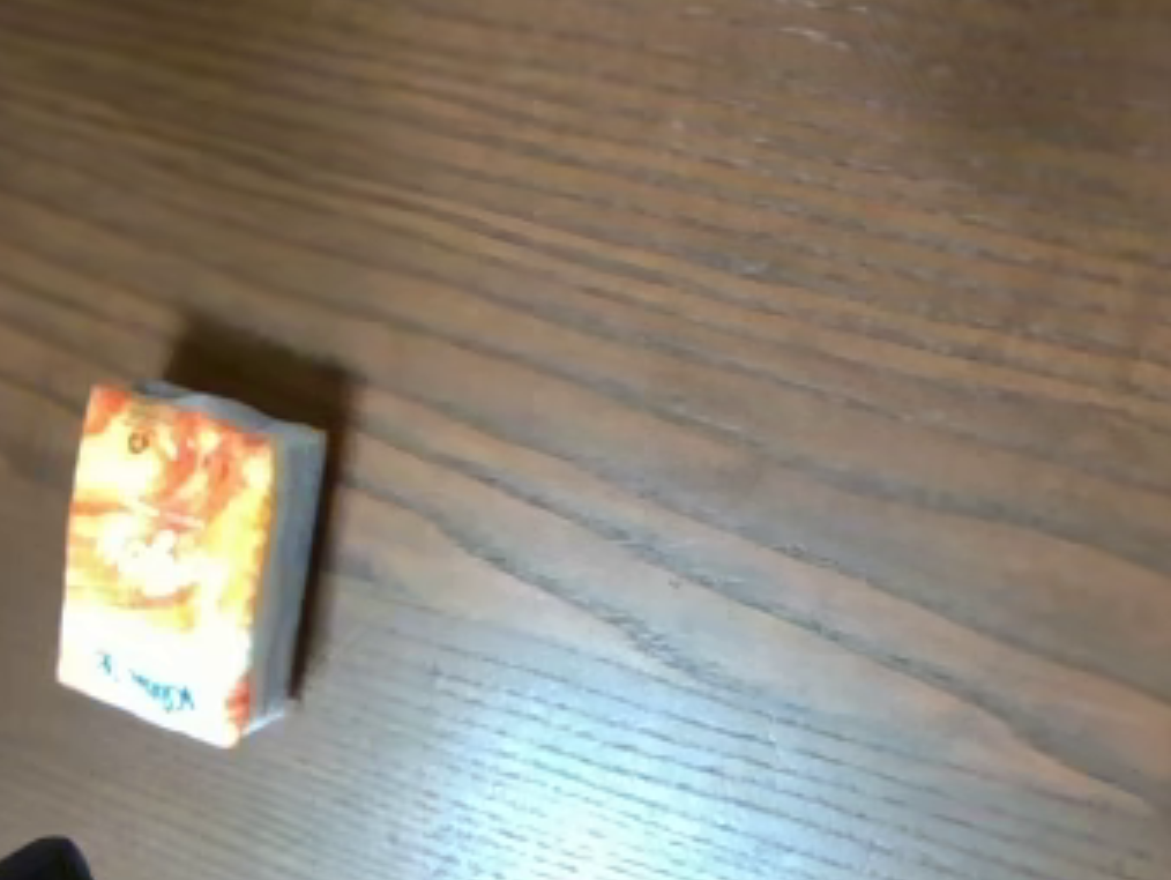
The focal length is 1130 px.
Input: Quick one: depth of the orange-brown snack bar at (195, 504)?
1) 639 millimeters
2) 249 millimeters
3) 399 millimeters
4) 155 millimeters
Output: 2
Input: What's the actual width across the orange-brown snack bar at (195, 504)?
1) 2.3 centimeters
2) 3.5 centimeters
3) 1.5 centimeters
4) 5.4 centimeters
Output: 4
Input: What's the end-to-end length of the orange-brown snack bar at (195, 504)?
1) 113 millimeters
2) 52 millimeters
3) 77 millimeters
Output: 3
